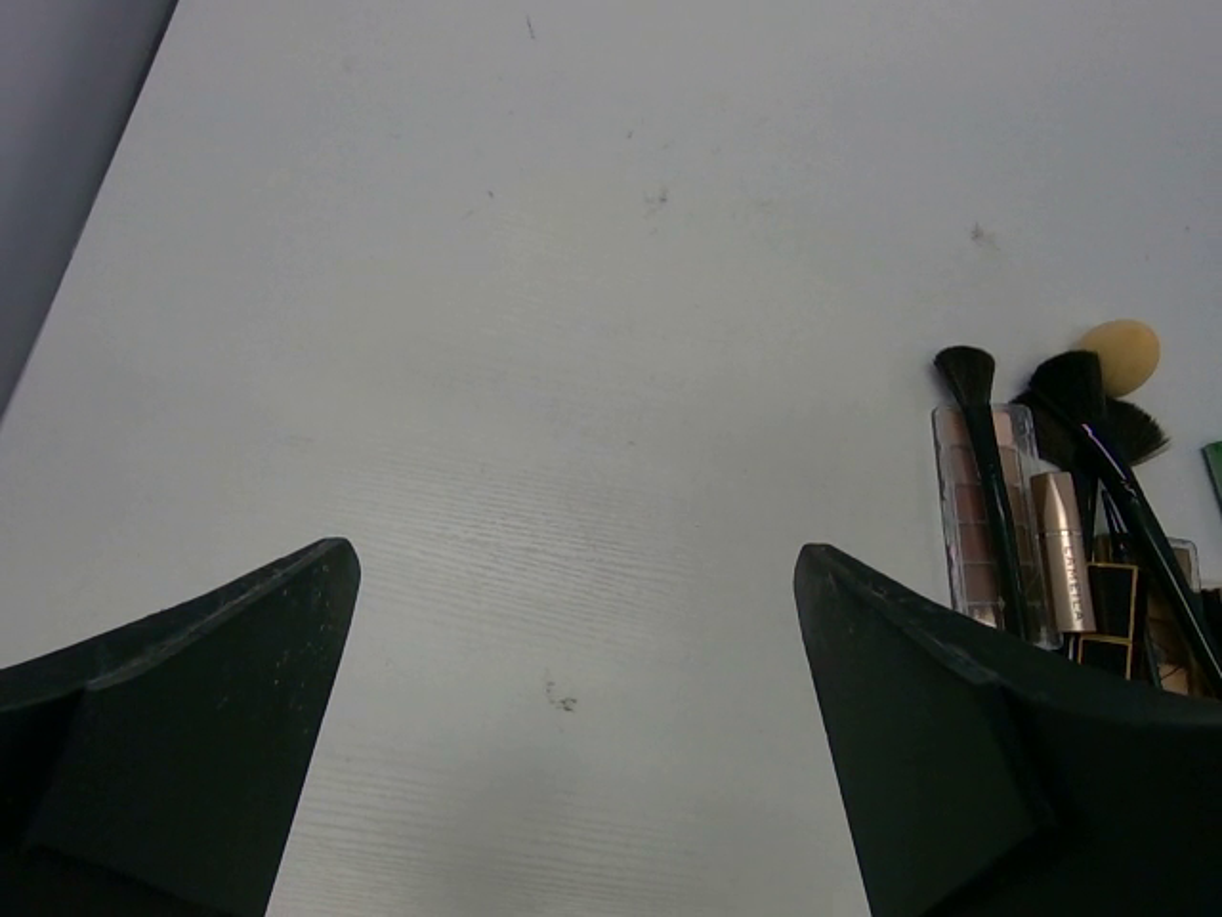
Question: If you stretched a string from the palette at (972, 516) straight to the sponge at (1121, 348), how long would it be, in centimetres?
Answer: approximately 12.3 cm

